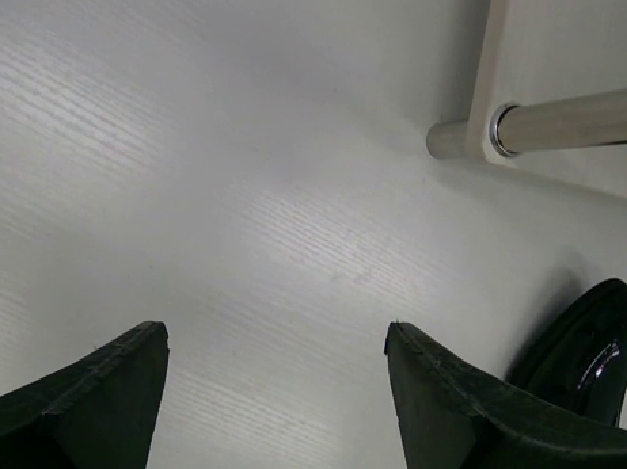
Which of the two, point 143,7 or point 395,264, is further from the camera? Point 395,264.
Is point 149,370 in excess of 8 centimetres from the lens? Yes.
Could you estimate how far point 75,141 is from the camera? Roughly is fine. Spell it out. Twenty-eight centimetres.
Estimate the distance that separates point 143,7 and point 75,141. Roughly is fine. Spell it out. Eight centimetres.
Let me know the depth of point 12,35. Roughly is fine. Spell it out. Twenty-seven centimetres.
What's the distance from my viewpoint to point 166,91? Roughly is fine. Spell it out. Thirty centimetres.
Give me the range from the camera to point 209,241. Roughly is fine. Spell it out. Thirty-one centimetres.
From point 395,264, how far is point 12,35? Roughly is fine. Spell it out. Twenty-six centimetres.
